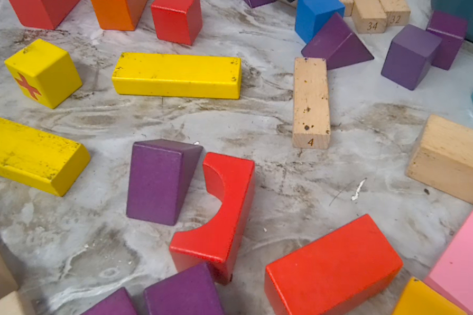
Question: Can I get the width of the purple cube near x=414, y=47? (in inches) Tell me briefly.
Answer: Measured across, the purple cube near x=414, y=47 comes to 1.2 in.

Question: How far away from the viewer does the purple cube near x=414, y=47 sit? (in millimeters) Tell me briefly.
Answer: Seen from the camera, the purple cube near x=414, y=47 lies at a depth of 263 mm.

